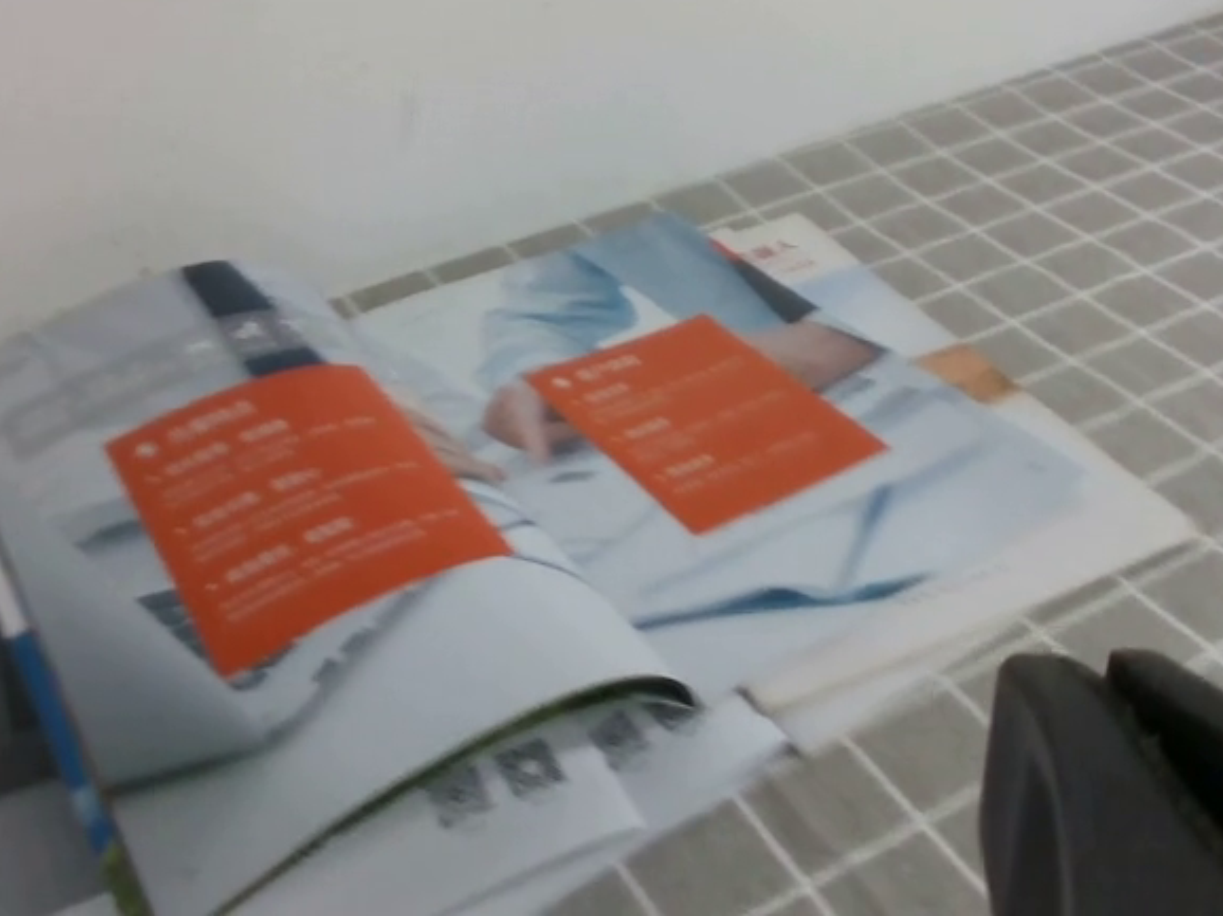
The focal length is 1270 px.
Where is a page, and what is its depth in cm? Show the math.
Pixel: (301, 515)
Edges: (47, 653), (478, 459)
Apparent size = √((478 - 47)² + (653 - 459)²) = 473 px
Actual size ≈ 16.5 cm
Distance = focal length · actual size / apparent size = 1270 · 16.5 / 473 = 44.3 cm
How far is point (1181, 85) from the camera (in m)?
0.816
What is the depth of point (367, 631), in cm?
41.1
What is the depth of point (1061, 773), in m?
0.089
